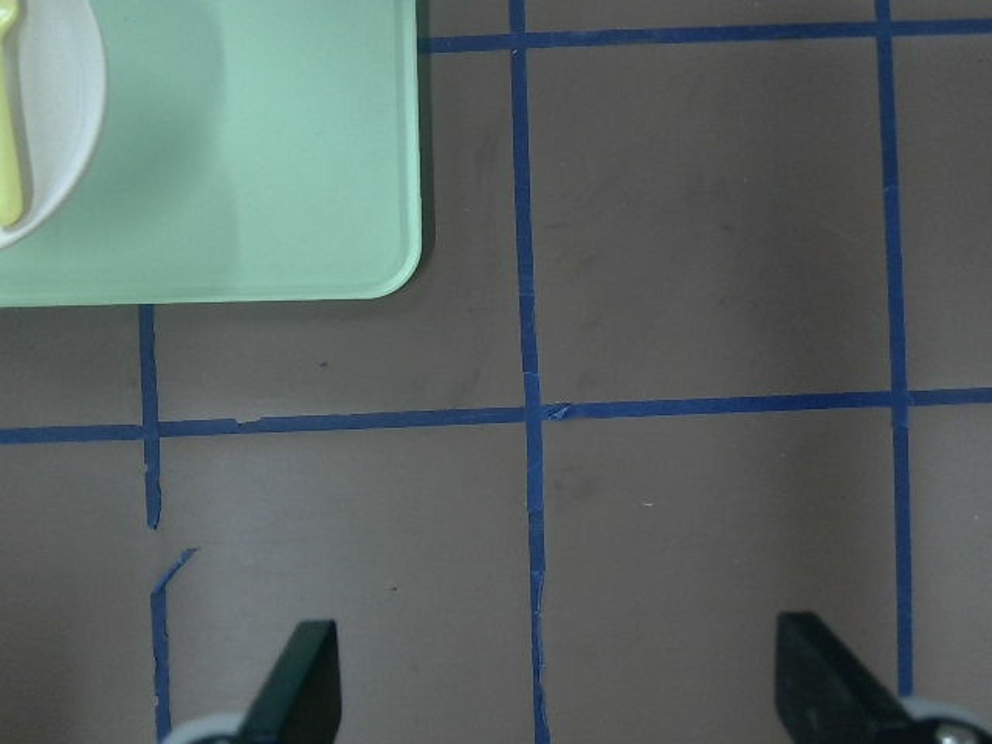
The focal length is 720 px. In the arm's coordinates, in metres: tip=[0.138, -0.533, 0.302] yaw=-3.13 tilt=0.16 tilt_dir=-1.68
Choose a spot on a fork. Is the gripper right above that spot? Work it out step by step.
Fork: at (11, 192)
Spot straight below the gripper: (514, 487)
Offset right in the picture ≈ -0.272 m
Offset up in the picture ≈ 0.175 m
Picture right, in the arm's axes = (cos(yaw), sin(yaw)) = (cos(-3.13), sin(-3.13)) = (-1.000, -0.012)
Picture up, in the arm's axes = (-sin(yaw), cos(yaw)) = (0.012, -1.000)
Move = offset right × picture right + offset up × picture up = -0.272 × (-1.000, -0.012) + 0.175 × (0.012, -1.000) = (0.274, -0.172) m
Target = tip + move = (0.138, -0.533) + (0.274, -0.172) = (0.412, -0.705) m
Distance to move = √(0.274² + (-0.172)²) = 0.324 m
Lined up (within 0.02 m)? 0.324 ≥ 0.02, so no
